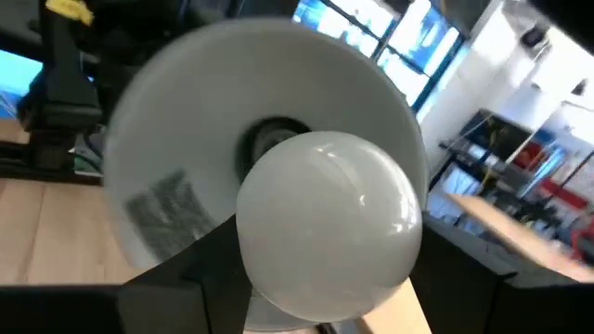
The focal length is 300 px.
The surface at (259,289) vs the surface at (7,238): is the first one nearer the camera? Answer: Yep
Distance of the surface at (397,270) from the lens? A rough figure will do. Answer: 8 centimetres or so.
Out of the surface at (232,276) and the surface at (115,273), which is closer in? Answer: The surface at (232,276), it seems.
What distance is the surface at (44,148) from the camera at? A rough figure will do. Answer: Estimated at 45 centimetres.
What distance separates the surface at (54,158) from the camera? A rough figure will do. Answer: Estimated at 47 centimetres.
